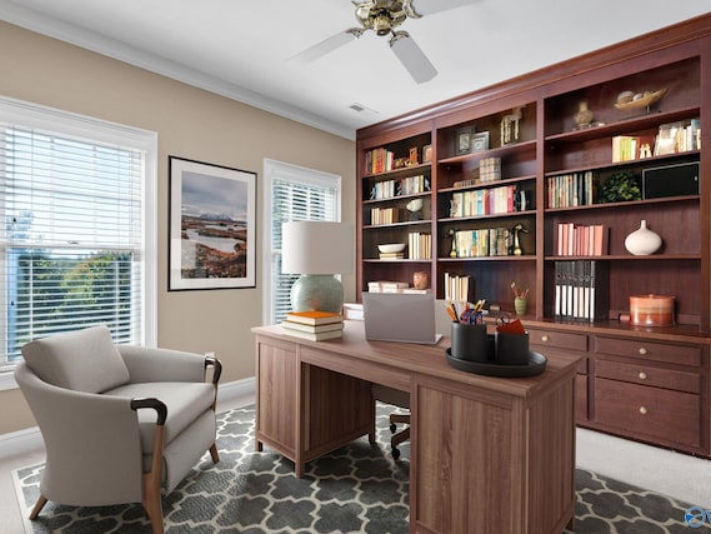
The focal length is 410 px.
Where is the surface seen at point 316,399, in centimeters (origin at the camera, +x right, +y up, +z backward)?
(-22, -74, -232)

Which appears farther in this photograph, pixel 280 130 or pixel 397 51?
pixel 280 130

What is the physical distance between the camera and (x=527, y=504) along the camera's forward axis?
137cm

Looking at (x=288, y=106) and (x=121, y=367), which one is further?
(x=288, y=106)

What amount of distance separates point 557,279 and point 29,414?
3829mm

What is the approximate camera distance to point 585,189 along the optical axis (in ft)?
10.5

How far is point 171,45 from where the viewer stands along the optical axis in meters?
2.95

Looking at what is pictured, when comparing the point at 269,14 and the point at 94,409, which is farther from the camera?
the point at 269,14

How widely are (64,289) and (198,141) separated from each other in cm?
149

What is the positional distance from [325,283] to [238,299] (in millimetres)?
1649

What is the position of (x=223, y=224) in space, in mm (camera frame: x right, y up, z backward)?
(-1143, 367, -3596)

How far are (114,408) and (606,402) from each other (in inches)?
117

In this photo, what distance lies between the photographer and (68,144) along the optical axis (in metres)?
2.77

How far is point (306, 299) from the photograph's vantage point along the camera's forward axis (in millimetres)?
2326

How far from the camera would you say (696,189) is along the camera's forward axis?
8.92 feet

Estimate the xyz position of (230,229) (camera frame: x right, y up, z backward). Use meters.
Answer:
(-1.09, 0.33, -3.65)

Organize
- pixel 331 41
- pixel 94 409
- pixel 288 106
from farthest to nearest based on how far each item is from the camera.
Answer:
pixel 288 106
pixel 331 41
pixel 94 409

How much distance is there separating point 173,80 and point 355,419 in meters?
2.88

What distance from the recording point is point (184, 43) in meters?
2.91

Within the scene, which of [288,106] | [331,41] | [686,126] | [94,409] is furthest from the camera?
[288,106]

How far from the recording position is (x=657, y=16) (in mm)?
2564

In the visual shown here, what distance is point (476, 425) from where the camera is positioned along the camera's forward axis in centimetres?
147

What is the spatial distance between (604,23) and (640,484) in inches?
109
